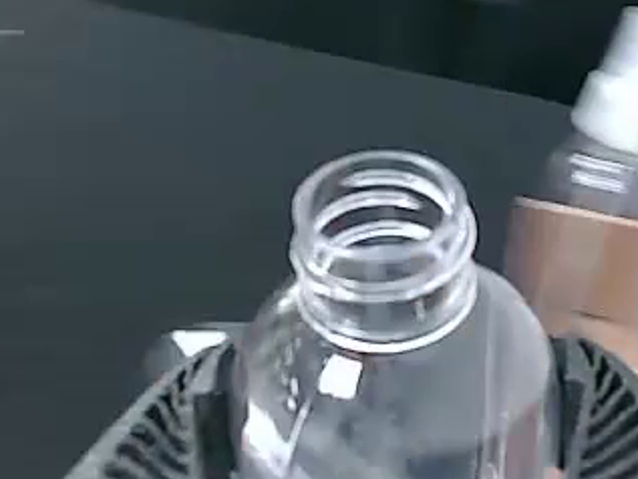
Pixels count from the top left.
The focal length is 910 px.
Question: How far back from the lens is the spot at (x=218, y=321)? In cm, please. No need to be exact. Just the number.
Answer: 35

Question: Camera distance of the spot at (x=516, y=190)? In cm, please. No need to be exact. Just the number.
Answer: 40

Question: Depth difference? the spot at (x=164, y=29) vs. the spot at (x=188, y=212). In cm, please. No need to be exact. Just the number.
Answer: 11

